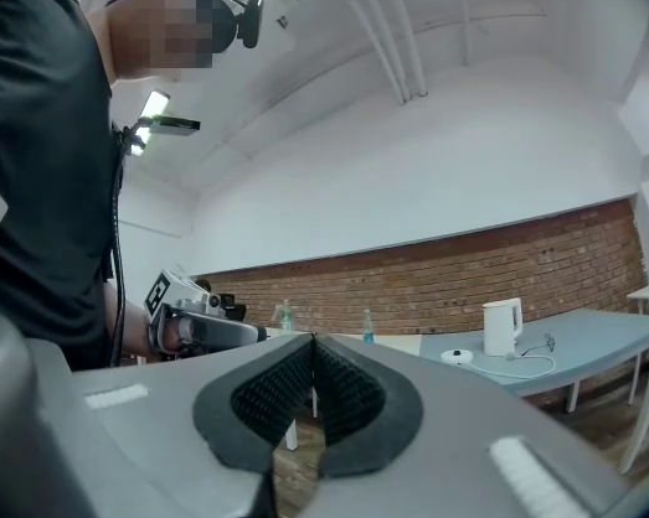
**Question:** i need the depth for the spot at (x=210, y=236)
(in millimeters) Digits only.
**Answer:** 2612

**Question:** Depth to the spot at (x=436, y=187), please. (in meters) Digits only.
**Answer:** 1.176

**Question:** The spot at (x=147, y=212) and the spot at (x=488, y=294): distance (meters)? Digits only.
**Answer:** 4.369

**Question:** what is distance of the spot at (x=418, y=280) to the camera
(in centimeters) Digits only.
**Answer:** 129.0

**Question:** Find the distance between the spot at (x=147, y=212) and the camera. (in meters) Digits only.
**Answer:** 2.333

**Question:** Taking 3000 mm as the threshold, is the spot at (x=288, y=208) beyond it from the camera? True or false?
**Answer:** False.

